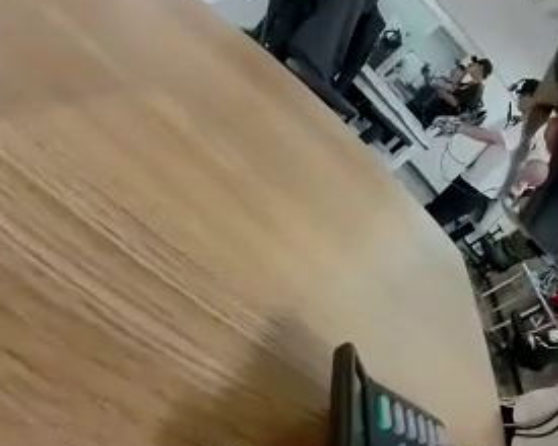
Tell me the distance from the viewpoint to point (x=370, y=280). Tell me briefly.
Roughly 253 mm.
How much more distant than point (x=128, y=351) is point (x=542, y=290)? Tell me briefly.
2909 mm.
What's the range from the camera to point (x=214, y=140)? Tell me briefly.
It's about 241 mm away.
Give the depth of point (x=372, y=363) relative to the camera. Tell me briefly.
Roughly 184 mm from the viewpoint.
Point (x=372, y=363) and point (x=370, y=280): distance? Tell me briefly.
Estimated: 85 mm.
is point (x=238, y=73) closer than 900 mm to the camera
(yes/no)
yes
